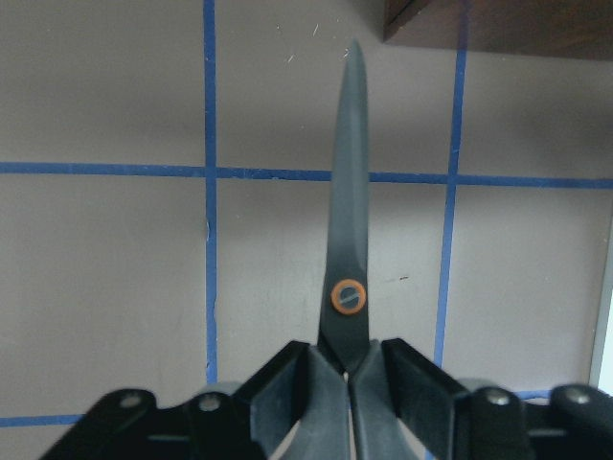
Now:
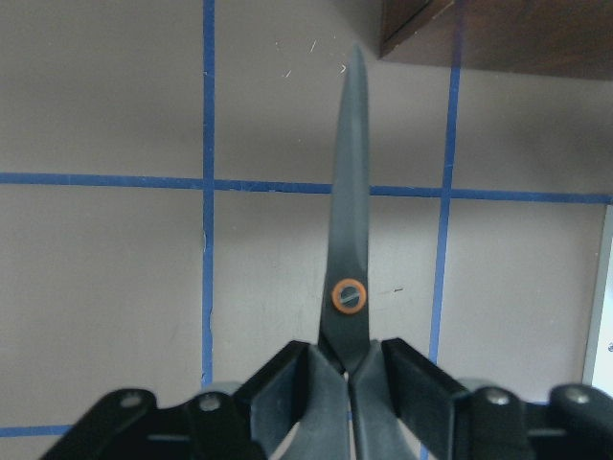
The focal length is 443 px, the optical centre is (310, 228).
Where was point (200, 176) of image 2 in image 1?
[202, 164]
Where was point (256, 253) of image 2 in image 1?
[259, 241]
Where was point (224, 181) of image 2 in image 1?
[227, 169]
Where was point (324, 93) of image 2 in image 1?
[327, 78]
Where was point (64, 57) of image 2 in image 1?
[63, 44]
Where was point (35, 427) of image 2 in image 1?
[41, 417]
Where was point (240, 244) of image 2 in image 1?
[244, 233]
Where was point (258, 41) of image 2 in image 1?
[259, 26]
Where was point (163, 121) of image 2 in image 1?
[164, 108]
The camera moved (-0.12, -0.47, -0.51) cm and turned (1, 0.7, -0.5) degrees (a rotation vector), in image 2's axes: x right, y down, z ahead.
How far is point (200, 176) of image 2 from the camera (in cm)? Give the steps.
Match in image 1: (202, 164)
Lens distortion: small
Corrected for the turn = (202, 164) rotated by (-1, -0.7, 0.5) degrees = (197, 171)
Shift in y = 171 - 176 = -5 px, too small to triangulate
Depth by eye: about 42.0 cm
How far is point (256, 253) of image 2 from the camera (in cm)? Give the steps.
Match in image 1: (259, 241)
Lens distortion: small
Corrected for the turn = (259, 241) rotated by (-1, -0.7, 0.5) degrees = (253, 248)
Shift in y = 248 - 253 = -5 px, too small to triangulate
Depth by eye: about 43.7 cm
